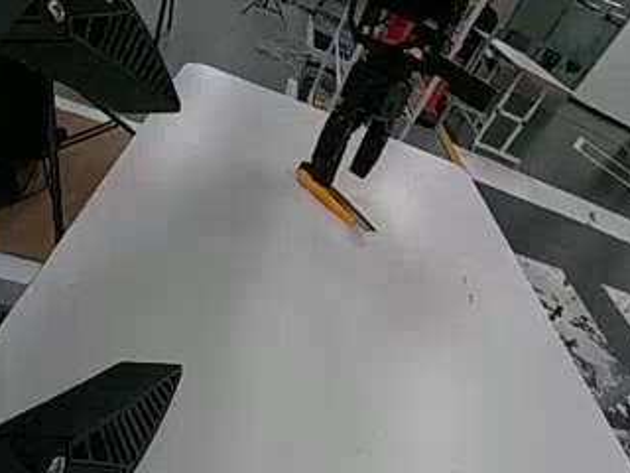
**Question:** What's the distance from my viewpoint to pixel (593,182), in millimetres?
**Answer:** 4285

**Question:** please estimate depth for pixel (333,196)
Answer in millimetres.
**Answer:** 565

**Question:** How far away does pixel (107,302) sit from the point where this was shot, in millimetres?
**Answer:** 350

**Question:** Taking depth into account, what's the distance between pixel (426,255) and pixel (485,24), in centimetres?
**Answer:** 355.7

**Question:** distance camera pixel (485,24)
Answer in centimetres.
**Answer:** 341.1

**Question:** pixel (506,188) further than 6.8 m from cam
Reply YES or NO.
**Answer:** NO

